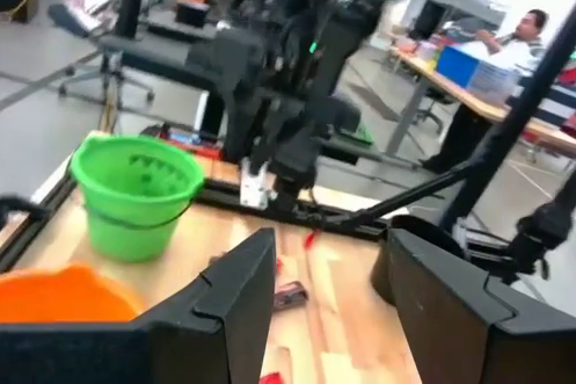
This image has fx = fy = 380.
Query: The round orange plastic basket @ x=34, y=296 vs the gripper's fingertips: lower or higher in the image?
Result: Lower
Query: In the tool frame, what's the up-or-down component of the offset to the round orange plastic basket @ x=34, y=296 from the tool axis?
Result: Down: 0.148 m
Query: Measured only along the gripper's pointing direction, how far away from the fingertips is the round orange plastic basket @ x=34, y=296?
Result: 0.168 m
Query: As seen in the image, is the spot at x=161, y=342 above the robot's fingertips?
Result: No
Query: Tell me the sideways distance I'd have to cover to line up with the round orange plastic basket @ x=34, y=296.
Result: Left: 0.238 m
